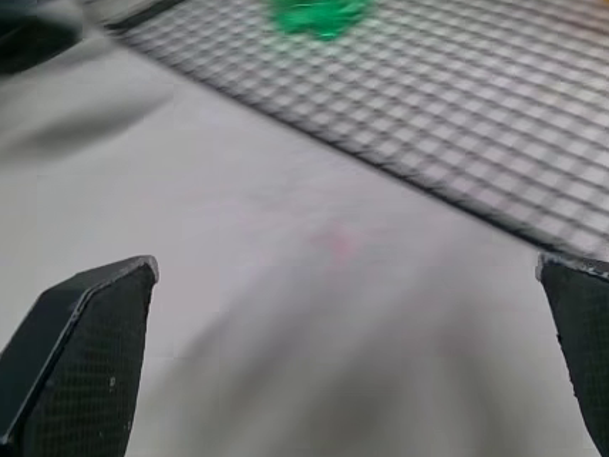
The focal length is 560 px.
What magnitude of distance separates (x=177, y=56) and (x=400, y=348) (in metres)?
0.230

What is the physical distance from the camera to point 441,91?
0.275 metres

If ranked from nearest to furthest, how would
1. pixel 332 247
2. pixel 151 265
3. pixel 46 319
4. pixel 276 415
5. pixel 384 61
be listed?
pixel 46 319
pixel 151 265
pixel 276 415
pixel 332 247
pixel 384 61

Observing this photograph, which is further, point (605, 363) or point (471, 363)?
point (471, 363)

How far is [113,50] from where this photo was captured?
335 mm

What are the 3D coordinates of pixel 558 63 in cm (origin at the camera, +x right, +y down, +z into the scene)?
(12.7, -8.2, 28.2)

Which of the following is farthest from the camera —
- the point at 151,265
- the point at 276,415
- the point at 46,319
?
the point at 276,415

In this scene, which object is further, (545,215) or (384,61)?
(384,61)

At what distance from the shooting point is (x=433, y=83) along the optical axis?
0.281 m

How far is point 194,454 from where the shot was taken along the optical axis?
15.3 centimetres

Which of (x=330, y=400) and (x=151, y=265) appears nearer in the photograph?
(x=151, y=265)

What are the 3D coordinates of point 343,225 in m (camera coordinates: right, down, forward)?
(0.015, -0.001, 0.215)

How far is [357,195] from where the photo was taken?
0.227m

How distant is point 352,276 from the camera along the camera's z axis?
19.6 cm

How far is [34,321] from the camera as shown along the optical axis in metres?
0.071

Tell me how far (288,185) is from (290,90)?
3.00 inches

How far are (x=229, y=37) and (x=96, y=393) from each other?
298 mm

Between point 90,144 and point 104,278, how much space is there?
0.206m

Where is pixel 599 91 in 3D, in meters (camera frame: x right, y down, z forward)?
(0.137, -0.063, 0.261)

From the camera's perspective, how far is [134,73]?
0.314m

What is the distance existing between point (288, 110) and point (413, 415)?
0.168 m

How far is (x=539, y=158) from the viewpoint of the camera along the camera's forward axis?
0.764ft

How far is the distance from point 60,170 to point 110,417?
8.06 inches
